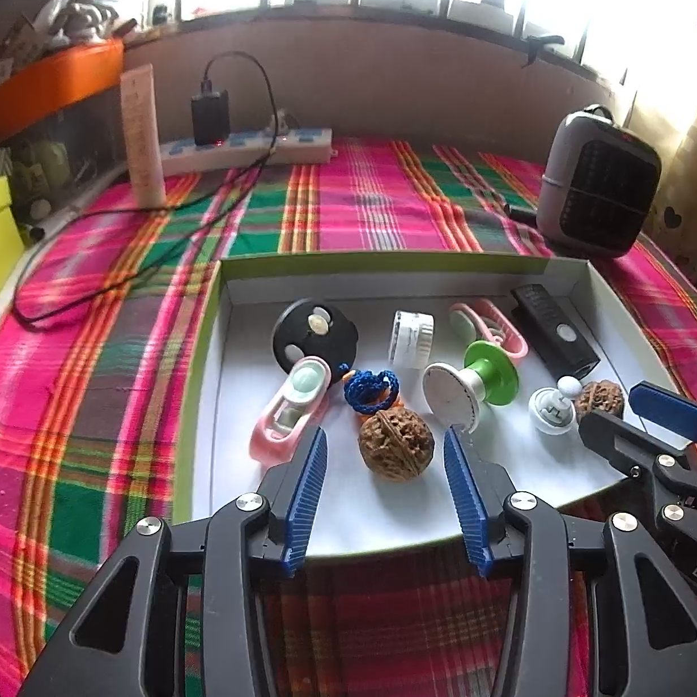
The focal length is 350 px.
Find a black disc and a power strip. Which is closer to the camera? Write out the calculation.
Black disc: pixel (335, 335), depth ≈ 16.3 cm
Power strip: pixel (301, 145), depth ≈ 34.0 cm
Comparison: 16.3 < 34.0
Closer to the camera: black disc
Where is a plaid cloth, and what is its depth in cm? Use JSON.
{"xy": [427, 626], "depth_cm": 10.0}
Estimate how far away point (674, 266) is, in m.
0.345
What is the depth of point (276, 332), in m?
0.152
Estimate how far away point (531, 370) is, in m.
0.187
